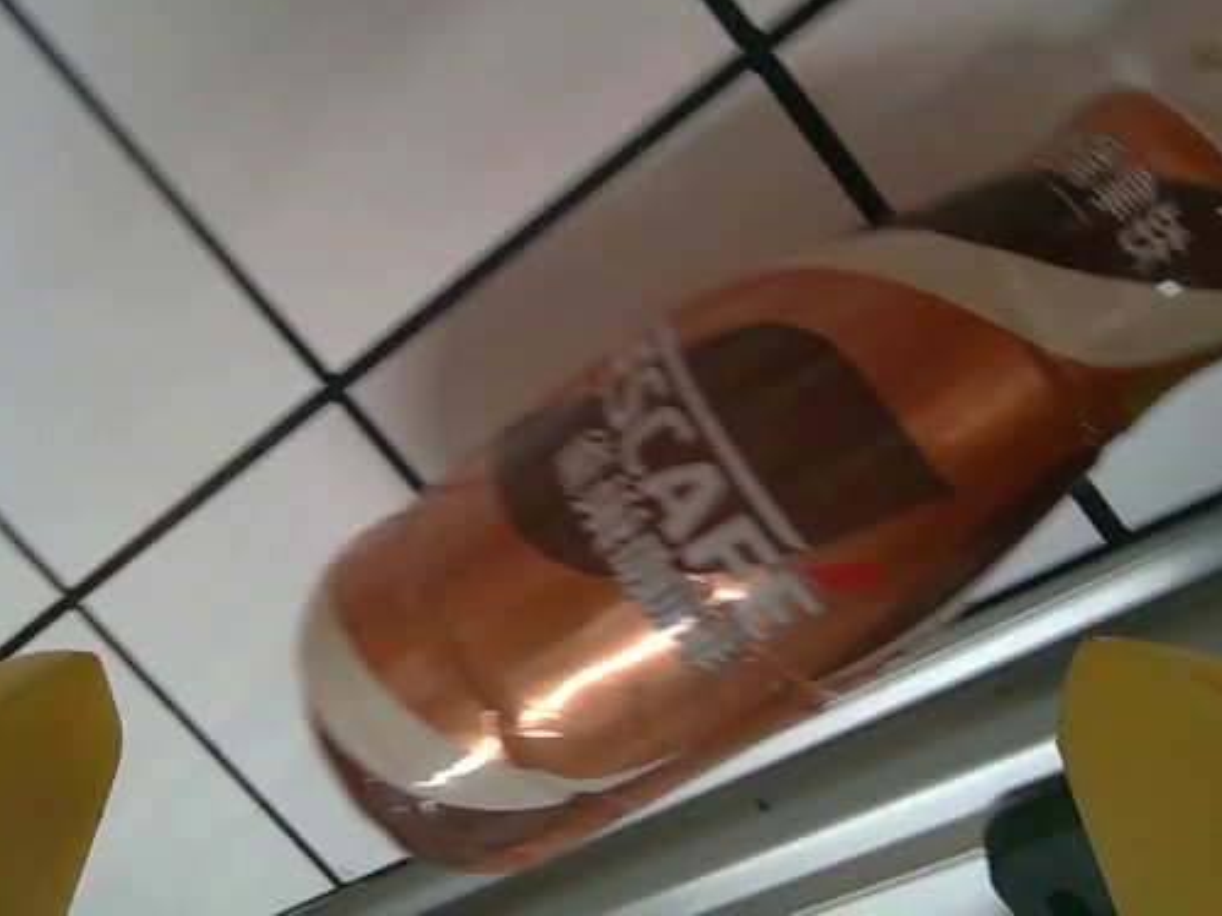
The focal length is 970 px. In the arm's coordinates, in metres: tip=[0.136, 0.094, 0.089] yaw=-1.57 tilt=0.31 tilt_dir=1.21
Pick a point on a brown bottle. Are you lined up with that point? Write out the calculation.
Brown bottle: pixel (760, 478)
Going straight down, the gripper lands at: (641, 553)
Error right in the picture ≈ 0.013 m
Error up in the picture ≈ 0.009 m
Picture right, in the arm's axes = (cos(yaw), sin(yaw)) = (cos(-1.57), sin(-1.57)) = (0.001, -1.000)
Picture up, in the arm's axes = (-sin(yaw), cos(yaw)) = (1.000, 0.001)
Move = error right × picture right + error up × picture up = 0.013 × (0.001, -1.000) + 0.009 × (1.000, 0.001) = (0.009, -0.013) m
Goal = tip + move = (0.136, 0.094) + (0.009, -0.013) = (0.145, 0.081) m
Distance to move = √(0.009² + (-0.013)²) = 0.016 m
Lined up (within 0.02 m)? 0.016 < 0.02, so yes
